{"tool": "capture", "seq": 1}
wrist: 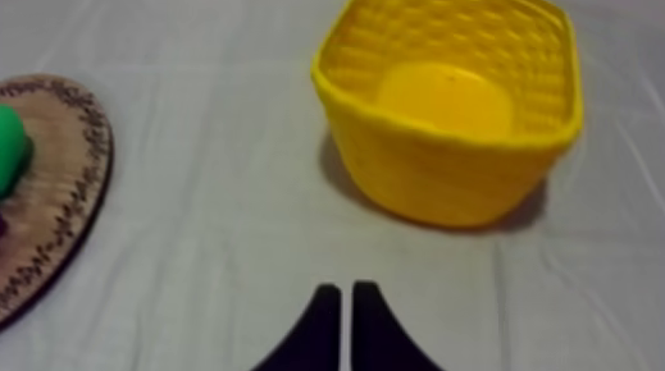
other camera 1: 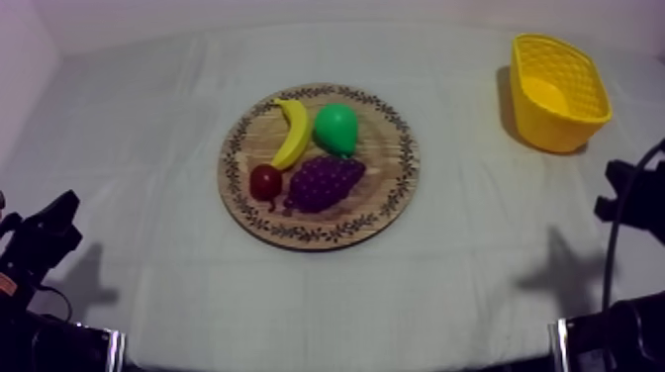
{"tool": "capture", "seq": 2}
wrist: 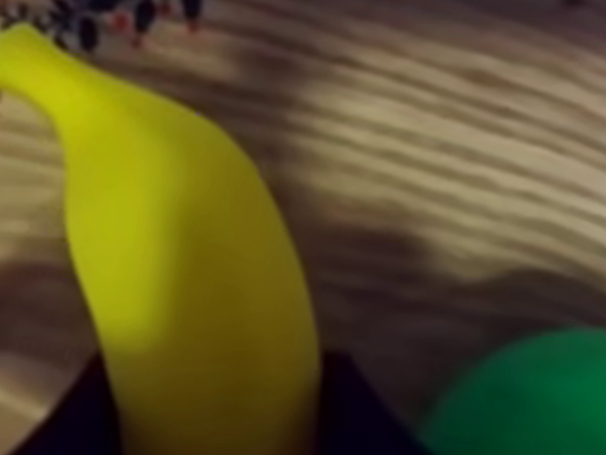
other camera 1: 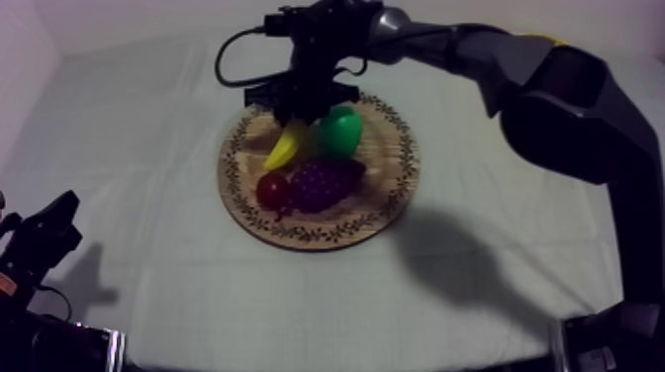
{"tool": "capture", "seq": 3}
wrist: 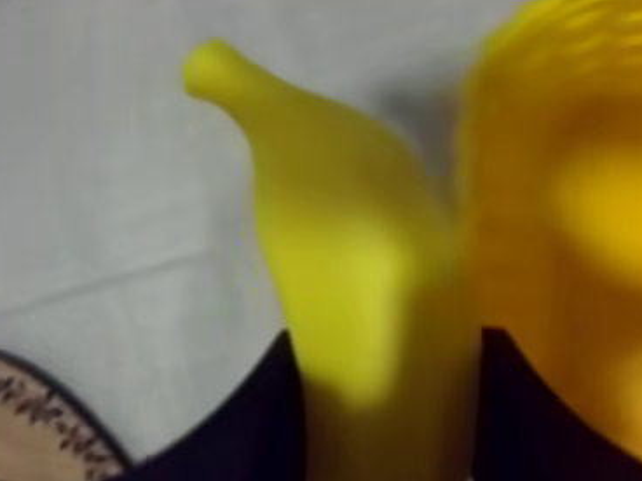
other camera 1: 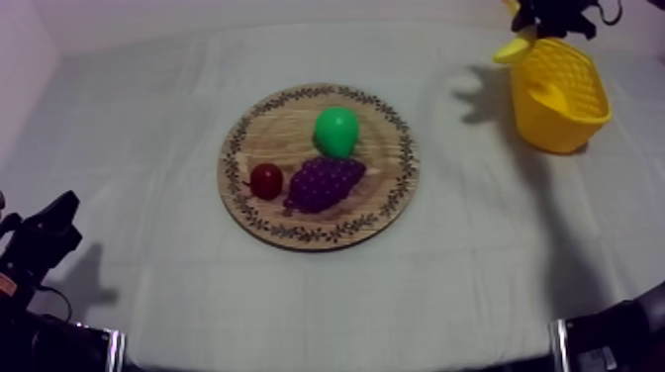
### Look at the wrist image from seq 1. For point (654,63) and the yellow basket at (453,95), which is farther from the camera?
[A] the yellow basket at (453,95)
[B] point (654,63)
B

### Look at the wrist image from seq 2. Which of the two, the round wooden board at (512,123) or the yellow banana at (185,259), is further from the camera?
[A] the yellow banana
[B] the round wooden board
B

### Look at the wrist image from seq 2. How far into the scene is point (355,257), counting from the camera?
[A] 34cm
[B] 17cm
B

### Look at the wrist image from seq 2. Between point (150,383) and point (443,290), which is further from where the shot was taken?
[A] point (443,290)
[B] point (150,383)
A

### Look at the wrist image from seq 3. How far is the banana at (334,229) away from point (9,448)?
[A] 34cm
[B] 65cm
A

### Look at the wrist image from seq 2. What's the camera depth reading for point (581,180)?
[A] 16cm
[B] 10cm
A

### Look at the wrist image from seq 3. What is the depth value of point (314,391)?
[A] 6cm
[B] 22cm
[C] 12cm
C

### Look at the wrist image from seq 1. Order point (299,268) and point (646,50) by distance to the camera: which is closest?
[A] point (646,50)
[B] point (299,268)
B

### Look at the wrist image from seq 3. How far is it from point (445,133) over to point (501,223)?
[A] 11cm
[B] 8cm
B

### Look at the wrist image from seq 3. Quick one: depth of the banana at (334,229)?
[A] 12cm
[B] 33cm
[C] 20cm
A

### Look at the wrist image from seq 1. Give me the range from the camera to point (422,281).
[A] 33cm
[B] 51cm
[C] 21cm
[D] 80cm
A

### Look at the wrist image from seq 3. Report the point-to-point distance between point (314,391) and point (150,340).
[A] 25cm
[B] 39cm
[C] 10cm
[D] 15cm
A

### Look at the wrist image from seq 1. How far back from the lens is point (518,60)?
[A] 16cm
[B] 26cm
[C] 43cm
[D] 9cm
C

